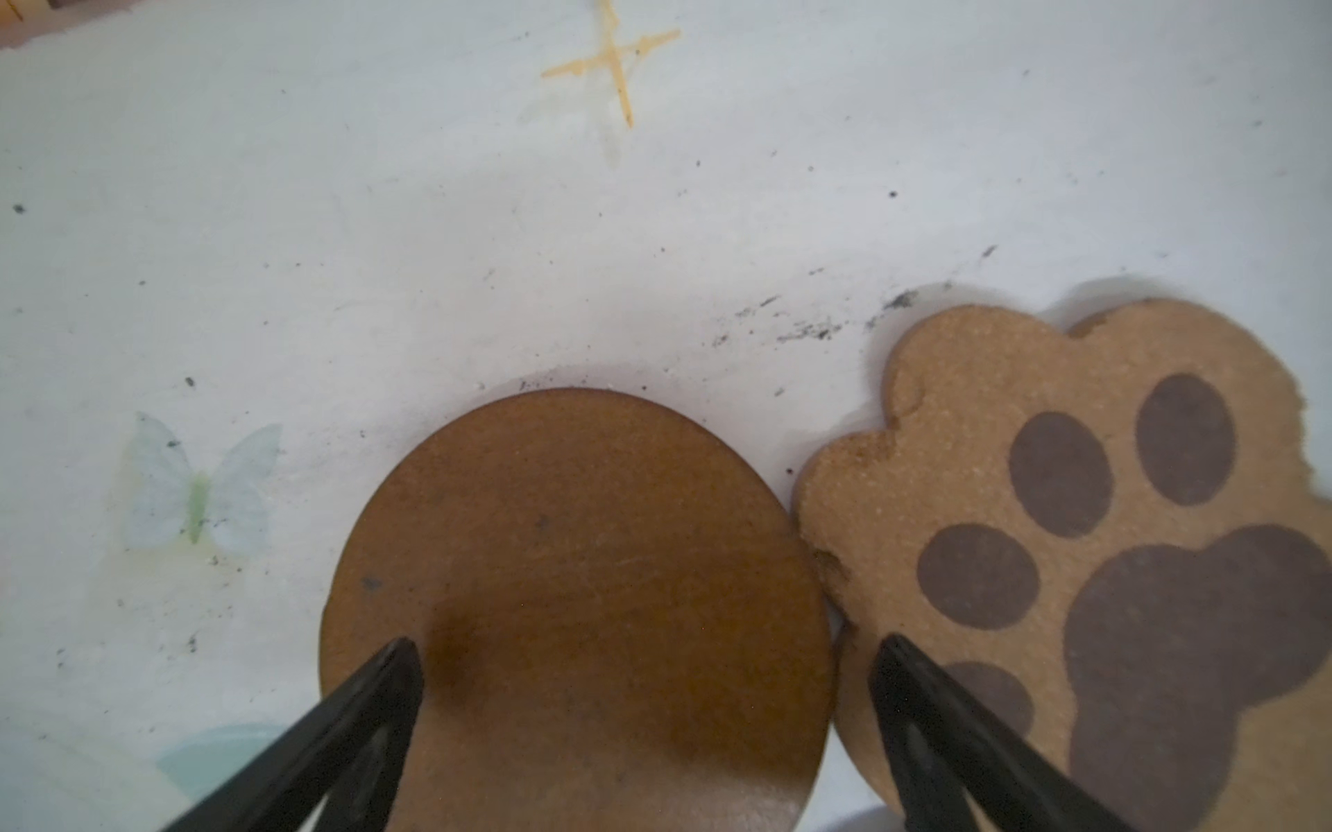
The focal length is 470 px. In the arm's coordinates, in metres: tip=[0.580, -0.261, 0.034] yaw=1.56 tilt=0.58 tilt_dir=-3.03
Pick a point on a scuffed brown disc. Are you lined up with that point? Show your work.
Scuffed brown disc: at (576, 547)
Where the gripper would land: (646, 663)
Offset right in the picture ≈ -0.015 m
Offset up in the picture ≈ 0.022 m
Picture right, in the arm's axes = (cos(yaw), sin(yaw)) = (cos(1.56), sin(1.56)) = (0.011, 1.000)
Picture up, in the arm's axes = (-sin(yaw), cos(yaw)) = (-1.000, 0.011)
Move = offset right × picture right + offset up × picture up = -0.015 × (0.011, 1.000) + 0.022 × (-1.000, 0.011) = (-0.022, -0.015) m
Target = tip + move = (0.580, -0.261) + (-0.022, -0.015) = (0.558, -0.276) m
Length of the move = √((-0.022)² + (-0.015)²) = 0.027 m
Lined up (within 0.02 m)? 0.027 ≥ 0.02, so no
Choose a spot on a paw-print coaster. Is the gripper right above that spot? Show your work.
Paw-print coaster: at (1075, 521)
Where the gripper would land: (646, 663)
Offset right in the picture ≈ 0.091 m
Offset up in the picture ≈ 0.027 m
Picture right, in the arm's axes = (cos(yaw), sin(yaw)) = (cos(1.56), sin(1.56)) = (0.011, 1.000)
Picture up, in the arm's axes = (-sin(yaw), cos(yaw)) = (-1.000, 0.011)
Move = offset right × picture right + offset up × picture up = 0.091 × (0.011, 1.000) + 0.027 × (-1.000, 0.011) = (-0.026, 0.091) m
Target = tip + move = (0.580, -0.261) + (-0.026, 0.091) = (0.554, -0.170) m
Length of the move = √((-0.026)² + 0.091²) = 0.095 m
Lined up (within 0.02 m)? 0.095 ≥ 0.02, so no
